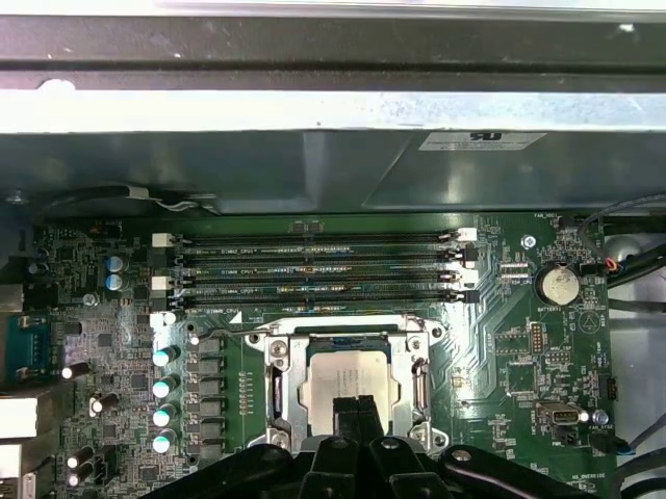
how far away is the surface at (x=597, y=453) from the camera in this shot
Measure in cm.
21.7 centimeters
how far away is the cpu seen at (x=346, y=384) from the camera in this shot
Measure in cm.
20.4 centimeters
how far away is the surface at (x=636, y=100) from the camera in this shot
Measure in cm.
7.0 centimeters
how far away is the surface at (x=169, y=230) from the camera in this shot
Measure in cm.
21.1 centimeters
